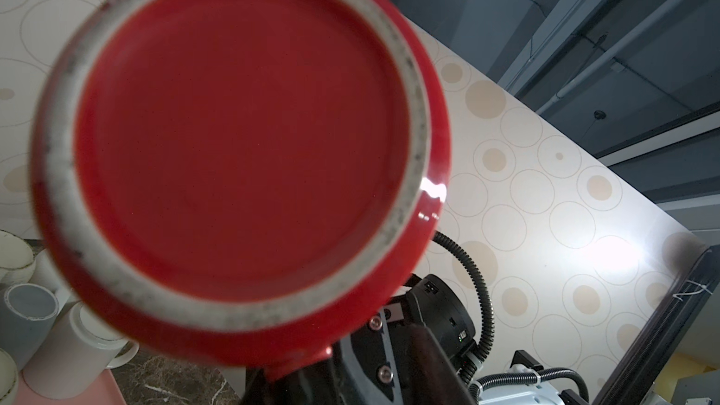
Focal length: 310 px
* **required lateral move for the grey cup:** left
* **axial distance tip to the grey cup (meters):** 0.163
